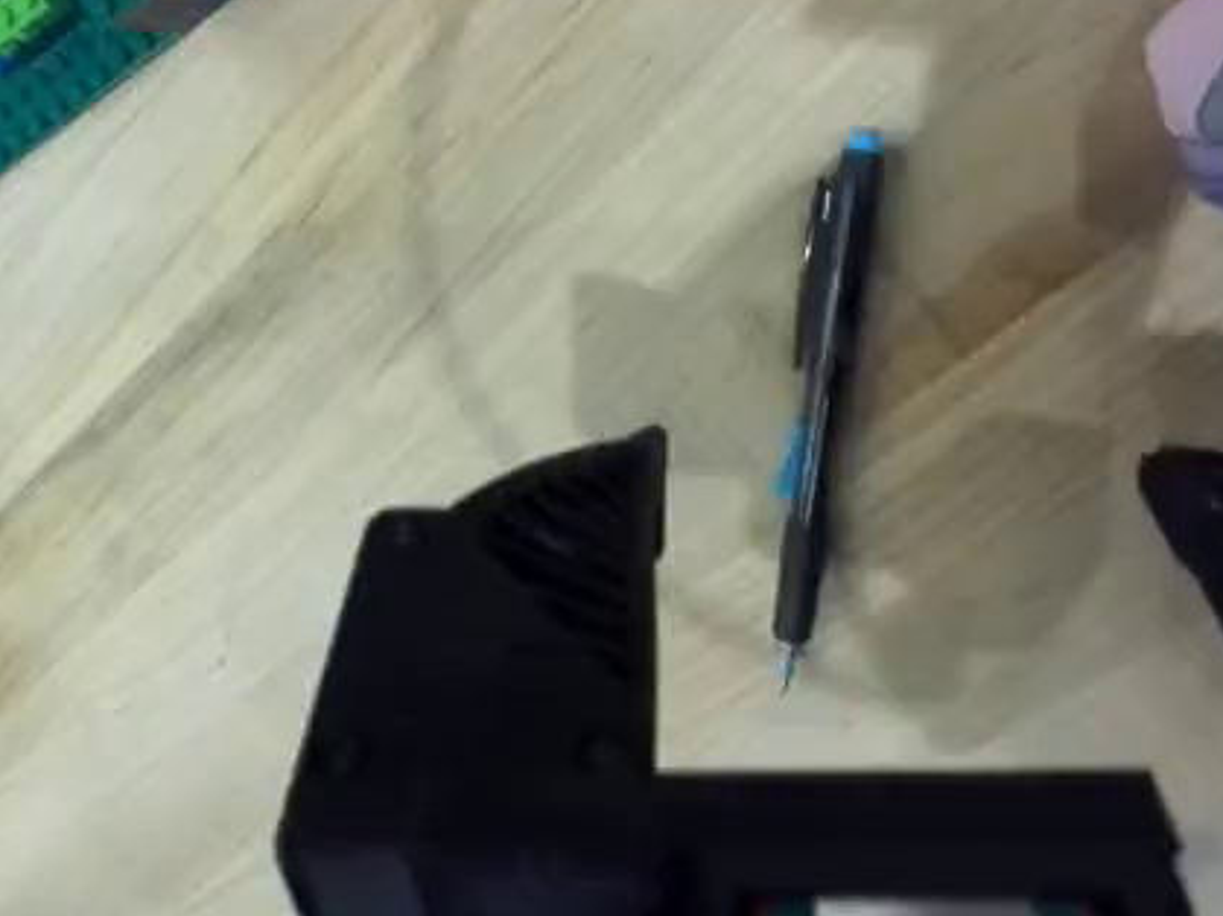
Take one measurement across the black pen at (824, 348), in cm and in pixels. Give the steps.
Physical span ~ 13.1 cm
Edges: (782, 645), (855, 131)
Span in the image = sqrt((855 - 782)**2 + (645 - 131)**2) = 519 px
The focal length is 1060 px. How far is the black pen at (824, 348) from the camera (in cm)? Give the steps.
Depth = focal length * physical span / span in the image = 1060 * 13.1 / 519 = 26.8 cm
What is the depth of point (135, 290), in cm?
29.8
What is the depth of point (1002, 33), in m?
0.237
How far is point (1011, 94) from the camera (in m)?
0.240
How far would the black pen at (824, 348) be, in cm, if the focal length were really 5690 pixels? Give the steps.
Depth = focal length * physical span / span in the image = 5690 * 13.1 / 519 = 143.6 cm
